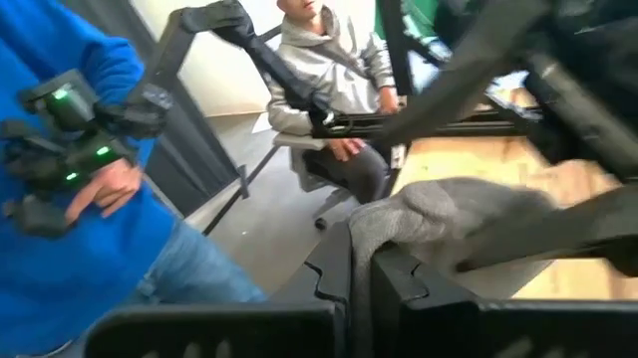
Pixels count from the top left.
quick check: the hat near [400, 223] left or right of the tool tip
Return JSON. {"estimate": "right"}
